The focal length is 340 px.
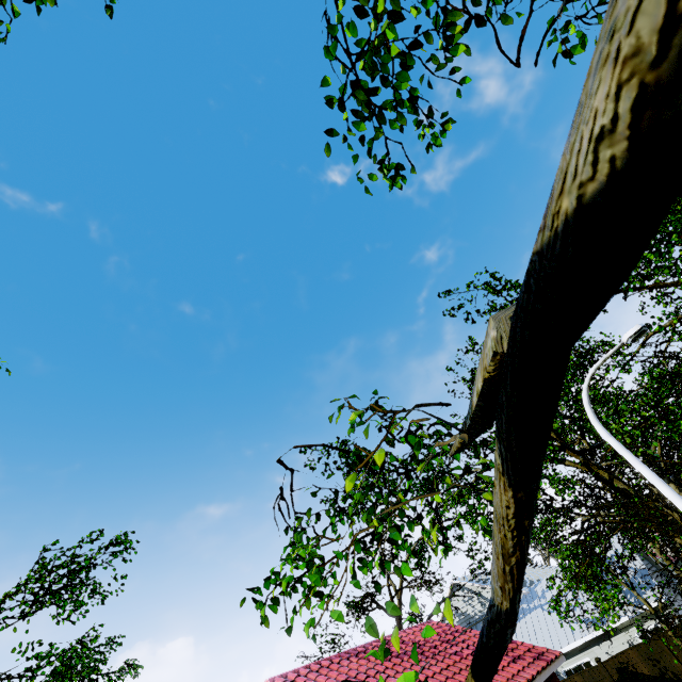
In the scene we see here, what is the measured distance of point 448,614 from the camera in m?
2.11

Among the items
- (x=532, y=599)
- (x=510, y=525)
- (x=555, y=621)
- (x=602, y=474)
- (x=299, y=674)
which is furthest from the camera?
(x=532, y=599)

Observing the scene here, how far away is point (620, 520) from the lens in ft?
28.8

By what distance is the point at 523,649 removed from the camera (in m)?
14.8

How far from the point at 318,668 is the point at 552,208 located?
693 inches

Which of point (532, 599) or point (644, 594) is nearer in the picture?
point (644, 594)

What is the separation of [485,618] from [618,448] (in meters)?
8.70

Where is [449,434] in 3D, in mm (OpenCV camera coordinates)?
(1001, 863, 3154)

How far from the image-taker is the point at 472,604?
91.1 ft

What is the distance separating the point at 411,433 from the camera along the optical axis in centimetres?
341

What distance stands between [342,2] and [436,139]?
220cm

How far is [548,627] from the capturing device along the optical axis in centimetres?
2223

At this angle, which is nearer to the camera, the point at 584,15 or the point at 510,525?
the point at 510,525

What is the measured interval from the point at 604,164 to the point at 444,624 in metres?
23.5

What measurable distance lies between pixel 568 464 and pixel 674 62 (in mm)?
18897

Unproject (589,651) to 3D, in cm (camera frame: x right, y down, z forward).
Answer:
(1466, 1830, 2009)

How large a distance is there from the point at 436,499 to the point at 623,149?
240 centimetres

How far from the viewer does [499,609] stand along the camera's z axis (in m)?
1.25

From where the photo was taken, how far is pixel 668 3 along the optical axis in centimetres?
43

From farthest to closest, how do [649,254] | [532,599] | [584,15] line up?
[532,599] → [649,254] → [584,15]

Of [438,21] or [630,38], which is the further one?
[438,21]

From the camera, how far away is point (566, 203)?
646mm

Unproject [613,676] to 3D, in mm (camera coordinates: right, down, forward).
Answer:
(14322, 17629, 17938)
